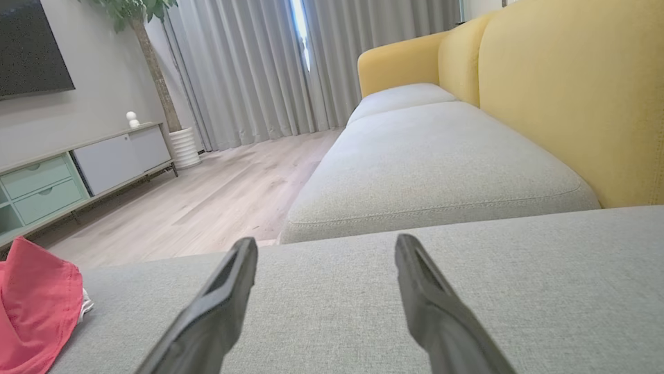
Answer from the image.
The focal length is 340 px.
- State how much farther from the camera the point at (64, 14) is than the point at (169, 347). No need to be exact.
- by 2.5 meters
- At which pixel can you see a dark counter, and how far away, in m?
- I don't see a dark counter.
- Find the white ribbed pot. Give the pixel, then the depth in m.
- (182, 147), 3.3 meters
